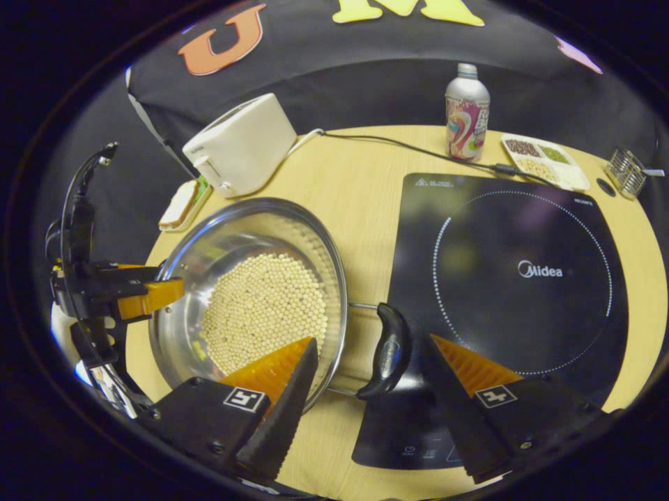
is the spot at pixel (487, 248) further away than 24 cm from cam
no
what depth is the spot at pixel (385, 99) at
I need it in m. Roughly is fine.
0.41 m
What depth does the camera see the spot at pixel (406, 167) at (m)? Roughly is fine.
0.33 m
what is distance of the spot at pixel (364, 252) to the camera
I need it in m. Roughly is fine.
0.27 m
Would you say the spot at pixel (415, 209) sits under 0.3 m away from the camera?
yes
